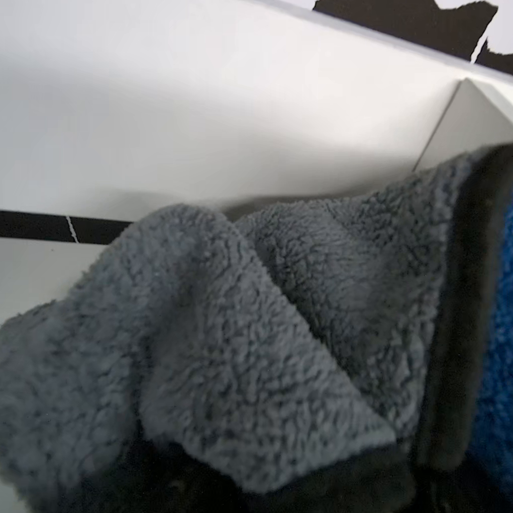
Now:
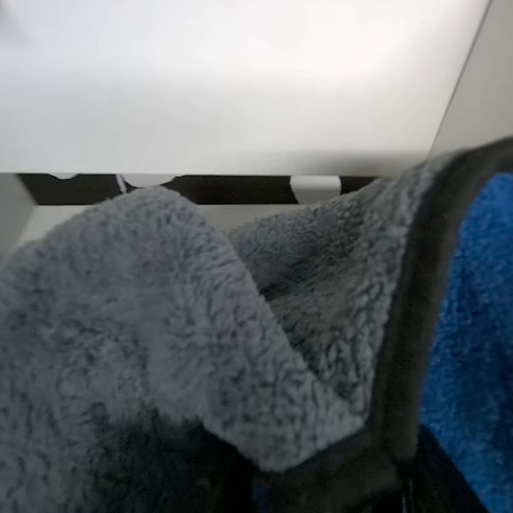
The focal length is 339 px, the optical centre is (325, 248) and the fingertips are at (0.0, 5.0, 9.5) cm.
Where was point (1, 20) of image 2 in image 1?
out of view
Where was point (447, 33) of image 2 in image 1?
[408, 129]
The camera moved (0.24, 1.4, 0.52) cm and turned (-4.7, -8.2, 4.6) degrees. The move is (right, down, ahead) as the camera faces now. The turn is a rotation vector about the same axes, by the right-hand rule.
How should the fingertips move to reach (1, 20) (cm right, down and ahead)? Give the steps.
In image 1: out of view, so can't triangulate
Estimated depth ≈ 9.6 cm
Right of the camera ≈ -9.2 cm
Down from the camera ≈ -6.1 cm
From the fingertips = (right, down, depth) - fingertips = (-9.2, -6.1, 9.6) - (0.0, 5.0, 9.5) = (-9.2, -11.1, 0.1) cm
Between the fingers? no
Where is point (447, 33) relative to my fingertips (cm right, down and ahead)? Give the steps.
In image 1: (408, 129)
Lens distortion: small, but non-square pixels can throw off triangulation
Estimated depth ≈ 11.4 cm
Right of the camera ≈ 4.1 cm
Down from the camera ≈ -6.8 cm
From the fingertips = (right, down, depth) - fingertips = (4.1, -6.8, 11.4) - (0.0, 5.0, 9.5) = (4.1, -11.8, 1.9) cm
Between the fingers? no
